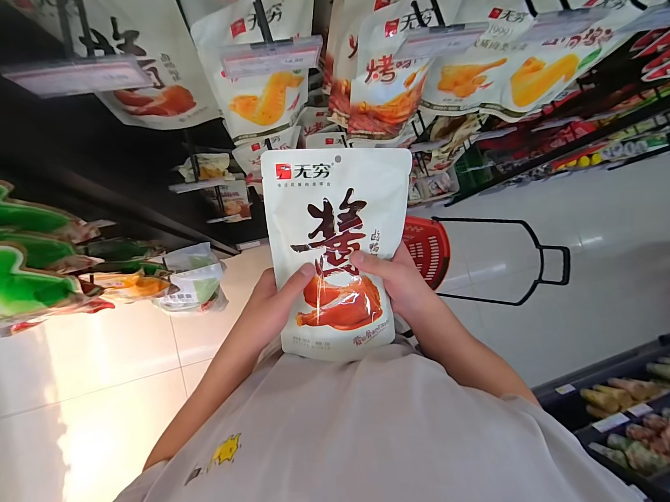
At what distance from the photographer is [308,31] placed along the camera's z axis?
406 millimetres

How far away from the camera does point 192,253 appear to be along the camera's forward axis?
2.786 feet

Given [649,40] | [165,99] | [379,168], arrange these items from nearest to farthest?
1. [379,168]
2. [165,99]
3. [649,40]

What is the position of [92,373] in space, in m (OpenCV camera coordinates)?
(-1.235, 0.623, 1.452)

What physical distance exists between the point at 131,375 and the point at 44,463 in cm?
45.8

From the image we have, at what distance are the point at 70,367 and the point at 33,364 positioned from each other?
13.9 centimetres

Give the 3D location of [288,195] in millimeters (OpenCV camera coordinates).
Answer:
(-54, -64, 332)

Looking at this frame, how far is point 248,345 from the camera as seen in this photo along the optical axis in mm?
331

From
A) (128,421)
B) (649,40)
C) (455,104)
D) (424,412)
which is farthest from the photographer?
(128,421)

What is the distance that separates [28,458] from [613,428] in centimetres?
278.3

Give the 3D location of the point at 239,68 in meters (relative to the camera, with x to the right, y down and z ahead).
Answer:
(-0.101, -0.192, 0.300)

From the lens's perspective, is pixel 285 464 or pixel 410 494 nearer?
pixel 410 494

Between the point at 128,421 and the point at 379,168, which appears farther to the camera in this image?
the point at 128,421

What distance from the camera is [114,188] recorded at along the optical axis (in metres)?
0.566

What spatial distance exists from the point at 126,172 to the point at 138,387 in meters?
1.451

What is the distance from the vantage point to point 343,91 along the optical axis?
0.506 metres

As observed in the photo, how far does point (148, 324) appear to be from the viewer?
1.590m

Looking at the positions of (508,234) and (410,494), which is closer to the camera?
(410,494)

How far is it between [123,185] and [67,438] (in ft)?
4.880

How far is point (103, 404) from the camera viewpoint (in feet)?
4.728

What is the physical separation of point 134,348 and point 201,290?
101.8 centimetres

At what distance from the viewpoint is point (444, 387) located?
27.2 centimetres

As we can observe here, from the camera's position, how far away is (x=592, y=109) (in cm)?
111.6
